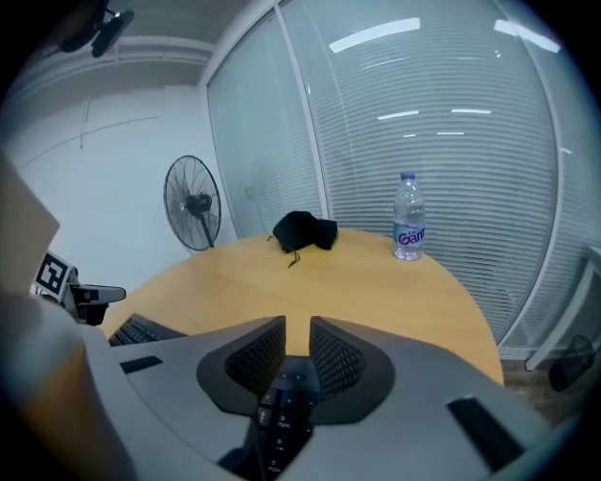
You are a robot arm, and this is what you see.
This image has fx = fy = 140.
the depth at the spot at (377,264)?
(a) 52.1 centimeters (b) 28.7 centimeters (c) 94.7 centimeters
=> b
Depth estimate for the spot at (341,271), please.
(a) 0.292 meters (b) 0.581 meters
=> a
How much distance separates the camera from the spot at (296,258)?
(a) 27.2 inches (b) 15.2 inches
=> b
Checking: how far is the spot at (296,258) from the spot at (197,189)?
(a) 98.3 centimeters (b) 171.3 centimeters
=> a
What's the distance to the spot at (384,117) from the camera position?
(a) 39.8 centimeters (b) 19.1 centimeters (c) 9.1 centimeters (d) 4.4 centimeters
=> a
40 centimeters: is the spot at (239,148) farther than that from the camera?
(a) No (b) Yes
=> b
